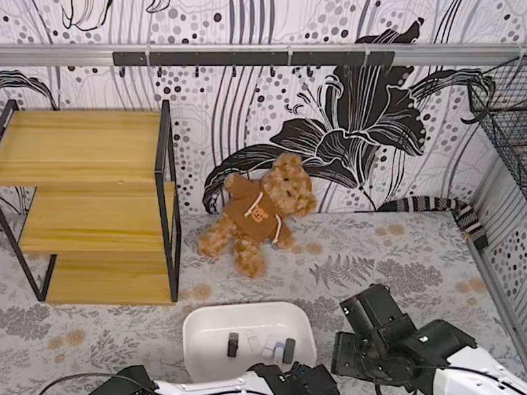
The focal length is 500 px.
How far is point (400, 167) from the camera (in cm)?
118.1
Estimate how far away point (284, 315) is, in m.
0.984
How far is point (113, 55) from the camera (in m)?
0.919
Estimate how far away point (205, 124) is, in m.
1.086
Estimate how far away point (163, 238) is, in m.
0.906
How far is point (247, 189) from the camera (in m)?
1.142
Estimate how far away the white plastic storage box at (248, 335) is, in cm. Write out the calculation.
Physical size ~ 25.7 cm
Edges: (183, 343), (314, 327)
Apparent size = sqrt((314 - 183)**2 + (343 - 327)**2) = 132 px
Depth = focal length * physical size / apparent size = 500 * 25.7 / 132 = 97.3 cm
